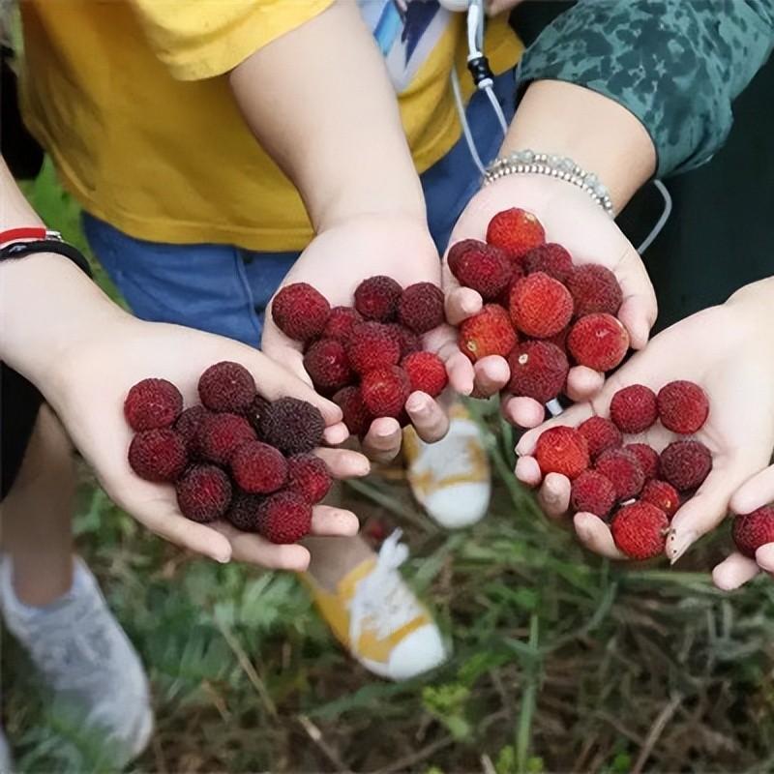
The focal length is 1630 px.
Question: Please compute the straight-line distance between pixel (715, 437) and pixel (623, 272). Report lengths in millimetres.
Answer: Best guess: 118 millimetres.

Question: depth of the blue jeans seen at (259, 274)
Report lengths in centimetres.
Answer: It's roughly 108.1 centimetres from the lens.

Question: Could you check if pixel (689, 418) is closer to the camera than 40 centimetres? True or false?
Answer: false

